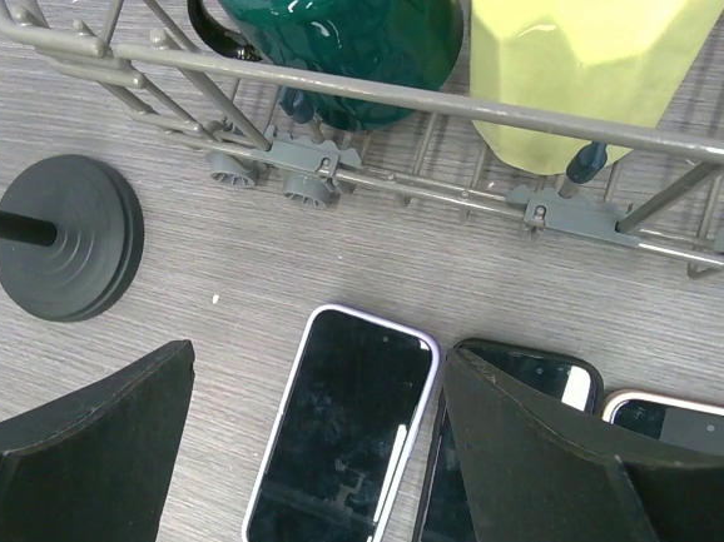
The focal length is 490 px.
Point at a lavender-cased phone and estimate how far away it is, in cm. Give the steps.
Location: (342, 446)
Endpoints: (274, 429), (403, 472)
Size in the image = sqrt((403 - 274)^2 + (472 - 429)^2) = 136 px
Actual size ≈ 7.4 cm
Depth = focal length * actual size / size in the image = 490 * 7.4 / 136 = 26.7 cm
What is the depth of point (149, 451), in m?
0.115
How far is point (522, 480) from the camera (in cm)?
9.0
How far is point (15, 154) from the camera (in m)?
0.348
